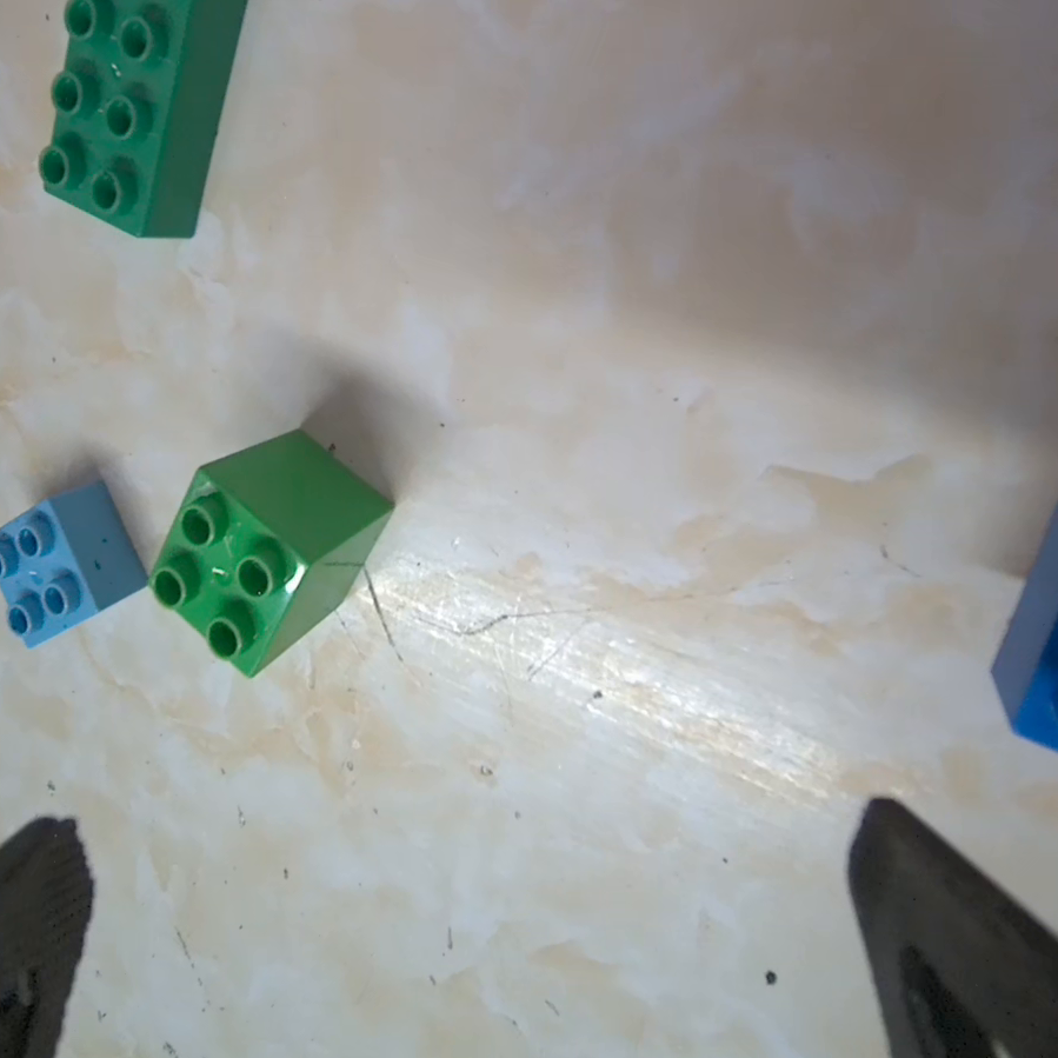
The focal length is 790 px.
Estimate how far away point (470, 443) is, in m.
0.185
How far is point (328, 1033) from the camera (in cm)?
23.1
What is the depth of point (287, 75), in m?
0.188
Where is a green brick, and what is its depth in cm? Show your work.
Position in the image: (152, 18)
Endpoints: (66, 56), (225, 92)
Span in pixels = sqrt((225 - 66)**2 + (92 - 56)**2) = 163 px
True span ~ 3.7 cm
Distance = focal length * true span / span in pixels = 790 * 3.7 / 163 = 17.9 cm
